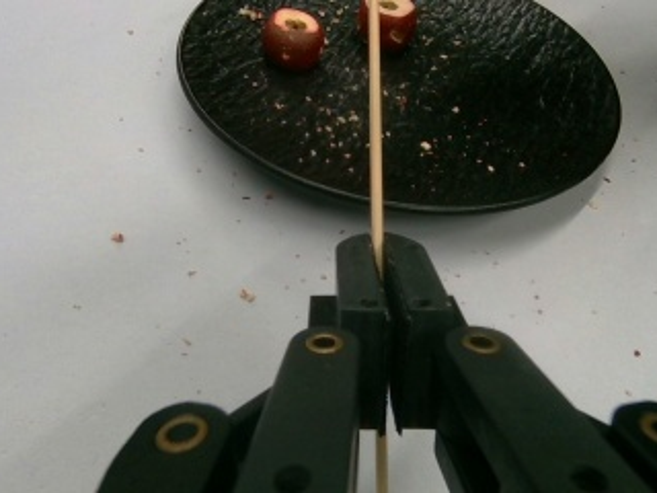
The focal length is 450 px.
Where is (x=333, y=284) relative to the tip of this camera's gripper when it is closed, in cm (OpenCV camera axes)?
(-0.8, 0.6, 4.7)

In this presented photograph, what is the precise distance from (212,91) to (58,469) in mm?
145

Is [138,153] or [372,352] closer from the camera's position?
[372,352]

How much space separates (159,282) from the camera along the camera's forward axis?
0.156 metres

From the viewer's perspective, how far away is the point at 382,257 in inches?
3.78

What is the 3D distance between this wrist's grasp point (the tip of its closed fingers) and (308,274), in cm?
5.2

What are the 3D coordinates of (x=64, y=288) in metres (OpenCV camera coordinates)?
(-0.090, 0.014, 0.152)

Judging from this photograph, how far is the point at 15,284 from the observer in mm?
151

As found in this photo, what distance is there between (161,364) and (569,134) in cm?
18.9

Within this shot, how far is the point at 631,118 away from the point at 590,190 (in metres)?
0.071

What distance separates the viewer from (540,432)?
51 mm

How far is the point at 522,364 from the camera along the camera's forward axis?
0.211ft

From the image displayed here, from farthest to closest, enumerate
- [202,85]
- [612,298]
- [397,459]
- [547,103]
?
[547,103], [202,85], [612,298], [397,459]

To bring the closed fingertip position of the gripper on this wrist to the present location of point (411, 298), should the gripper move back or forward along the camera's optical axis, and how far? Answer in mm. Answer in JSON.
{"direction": "back", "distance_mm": 35}

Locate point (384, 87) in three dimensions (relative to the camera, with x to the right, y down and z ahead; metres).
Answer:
(0.028, -0.078, 0.220)

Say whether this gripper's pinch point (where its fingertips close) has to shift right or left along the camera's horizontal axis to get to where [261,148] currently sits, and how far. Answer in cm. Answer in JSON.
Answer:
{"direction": "left", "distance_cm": 3.5}

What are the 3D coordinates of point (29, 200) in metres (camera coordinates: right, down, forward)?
(-0.116, -0.018, 0.173)

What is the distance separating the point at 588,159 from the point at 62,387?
20.6 cm

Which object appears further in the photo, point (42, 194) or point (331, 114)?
point (331, 114)

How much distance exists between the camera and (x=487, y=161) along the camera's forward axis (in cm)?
18.6

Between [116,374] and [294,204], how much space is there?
89 millimetres

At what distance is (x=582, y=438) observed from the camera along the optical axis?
5.0cm

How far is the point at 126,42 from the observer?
0.789 ft

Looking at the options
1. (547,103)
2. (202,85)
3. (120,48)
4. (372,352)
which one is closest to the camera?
(372,352)

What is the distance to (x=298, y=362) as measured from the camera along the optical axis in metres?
0.067

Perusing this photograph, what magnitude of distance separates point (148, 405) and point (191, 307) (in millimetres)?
34

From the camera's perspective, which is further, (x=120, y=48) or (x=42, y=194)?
(x=120, y=48)
